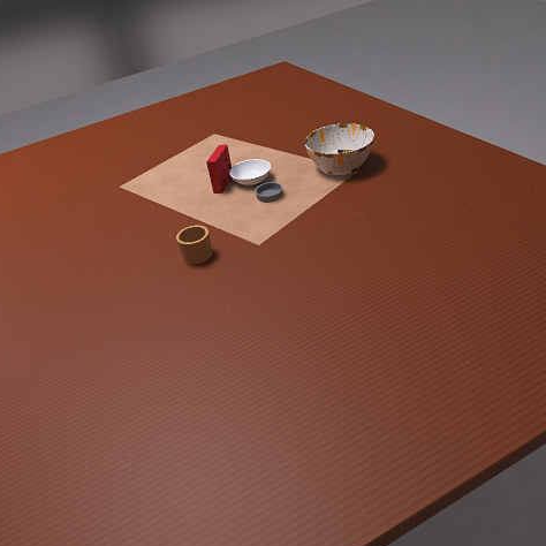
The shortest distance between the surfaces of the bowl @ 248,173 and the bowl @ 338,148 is 9 cm.
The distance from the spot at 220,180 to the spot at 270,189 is 11 cm.
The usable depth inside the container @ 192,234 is 4 cm.
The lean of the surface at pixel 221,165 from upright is 0°.
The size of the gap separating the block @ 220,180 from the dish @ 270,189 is 8 cm.
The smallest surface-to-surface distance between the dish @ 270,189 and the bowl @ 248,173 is 2 cm.
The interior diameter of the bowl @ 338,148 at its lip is 15 cm.
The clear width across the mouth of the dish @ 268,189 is 5 cm.
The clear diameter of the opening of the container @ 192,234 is 5 cm.
